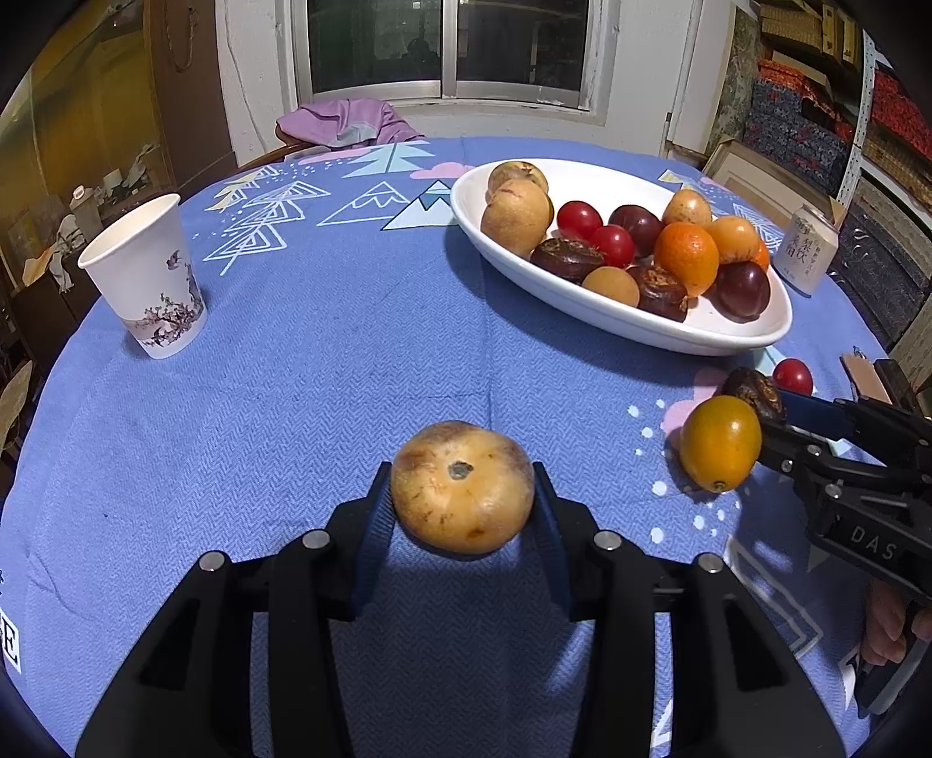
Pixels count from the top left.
the paper cup at (160, 288) or the tan round fruit at (461, 480) nearer to camera
Answer: The tan round fruit.
Please identify which of the white plate at (706, 333) and the red tomato at (577, 219) is nearest the camera.
Answer: The white plate.
How wide should I open the fingers to get around the tan round fruit at (461, 480)? A rough figure will do.
Answer: About 0.04 meters.
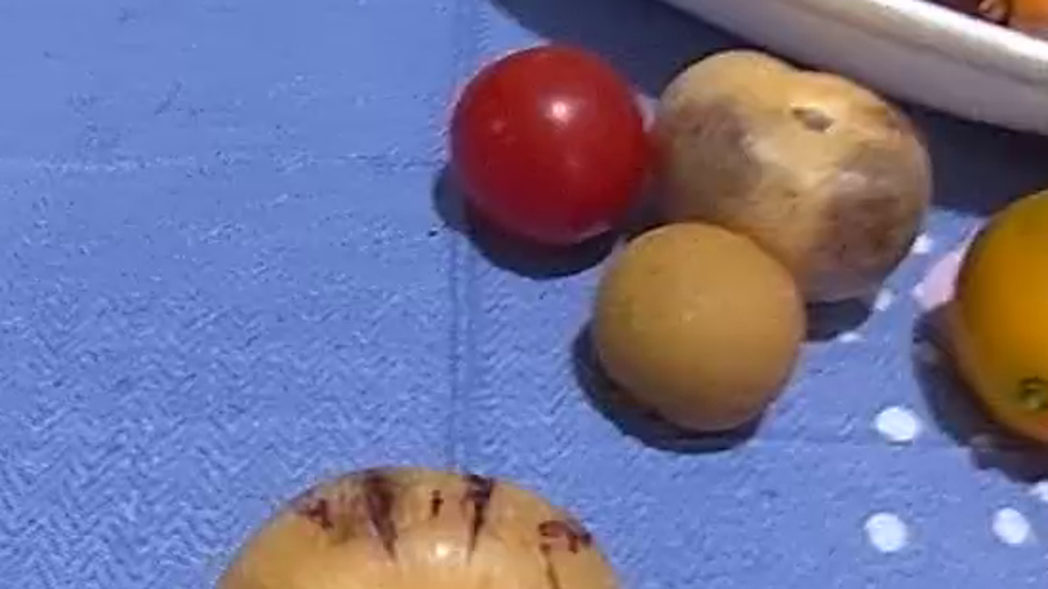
How wide should I open the fingers to get around the tan speckled round fruit at (698, 324)? A rough figure will do.
Answer: About 0.03 meters.
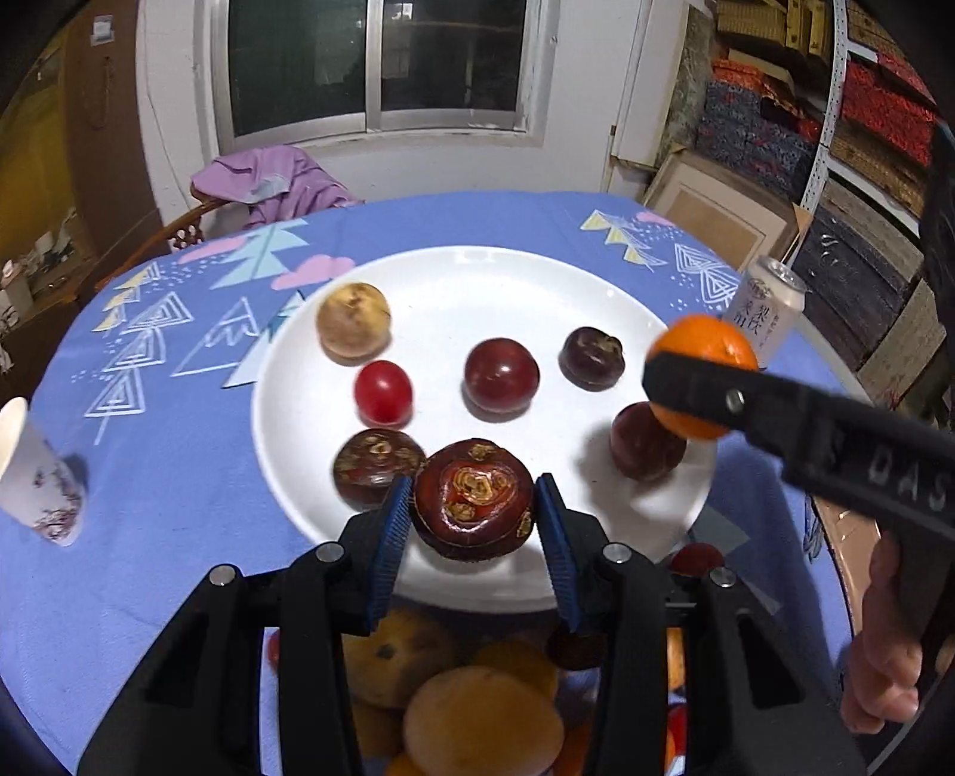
How wide should I open the fingers to get around the dark fruit at (472, 489)? A rough figure will do.
Answer: About 0.04 meters.
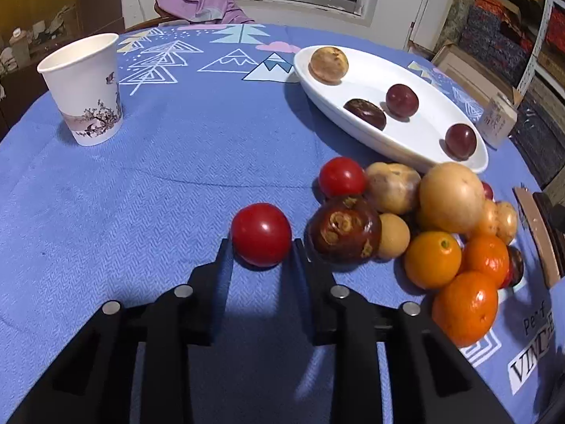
How wide should I open the fingers to get around the red tomato at (260, 229)? A rough figure will do.
Answer: About 0.03 meters.
